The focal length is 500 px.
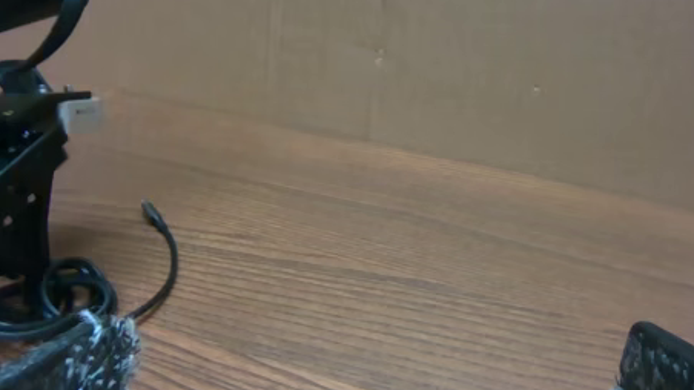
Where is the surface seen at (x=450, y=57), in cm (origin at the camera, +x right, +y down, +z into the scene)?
(12.4, -16.3, 57.5)

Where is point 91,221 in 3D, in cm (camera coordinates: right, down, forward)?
(-22.1, 2.3, 45.0)

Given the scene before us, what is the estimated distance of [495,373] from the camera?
1.084ft

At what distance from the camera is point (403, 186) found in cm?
55.3

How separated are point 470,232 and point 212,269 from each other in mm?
238

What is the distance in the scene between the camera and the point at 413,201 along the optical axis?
1.716ft

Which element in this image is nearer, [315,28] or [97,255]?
[97,255]

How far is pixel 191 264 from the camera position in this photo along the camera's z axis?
40.7cm

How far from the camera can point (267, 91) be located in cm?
67.1

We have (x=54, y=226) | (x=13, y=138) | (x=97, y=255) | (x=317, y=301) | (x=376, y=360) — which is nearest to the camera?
(x=13, y=138)

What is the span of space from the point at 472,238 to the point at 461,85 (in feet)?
0.688

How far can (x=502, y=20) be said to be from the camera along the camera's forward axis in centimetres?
53.9

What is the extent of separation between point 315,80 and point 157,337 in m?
0.394

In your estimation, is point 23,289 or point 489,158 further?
point 489,158

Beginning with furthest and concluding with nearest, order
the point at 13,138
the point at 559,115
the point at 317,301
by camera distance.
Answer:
the point at 559,115 → the point at 317,301 → the point at 13,138

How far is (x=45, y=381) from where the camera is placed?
0.074 m

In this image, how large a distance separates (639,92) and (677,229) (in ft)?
0.507

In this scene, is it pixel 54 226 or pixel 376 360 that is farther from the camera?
pixel 54 226

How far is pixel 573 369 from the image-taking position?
33.7cm

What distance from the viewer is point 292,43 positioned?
0.631 meters

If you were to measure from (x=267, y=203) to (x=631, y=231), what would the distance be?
376 millimetres

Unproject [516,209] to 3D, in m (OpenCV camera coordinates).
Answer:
(0.183, 0.016, 0.527)

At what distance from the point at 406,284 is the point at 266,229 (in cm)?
13.7
